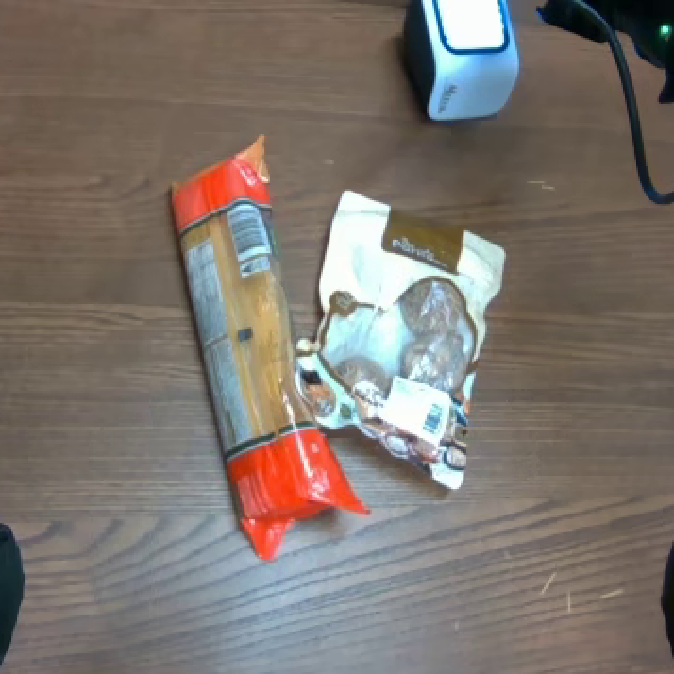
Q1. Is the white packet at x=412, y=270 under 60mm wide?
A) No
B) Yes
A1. A

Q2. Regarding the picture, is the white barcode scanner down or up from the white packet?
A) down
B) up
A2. B

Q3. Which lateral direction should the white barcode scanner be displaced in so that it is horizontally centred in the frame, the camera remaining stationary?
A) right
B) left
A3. B

